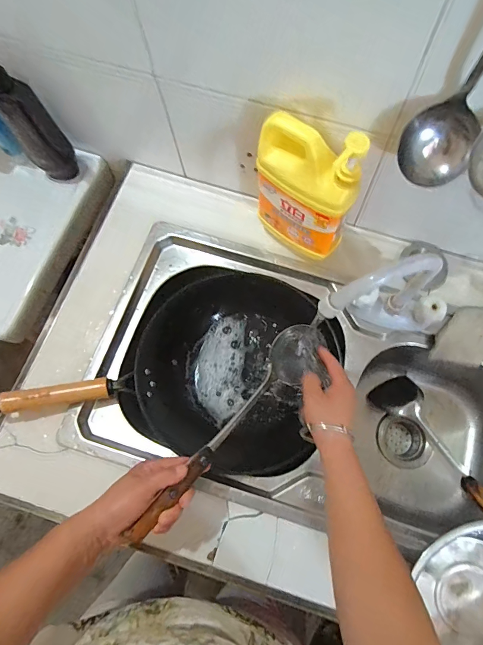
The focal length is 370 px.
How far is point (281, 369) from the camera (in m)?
0.470
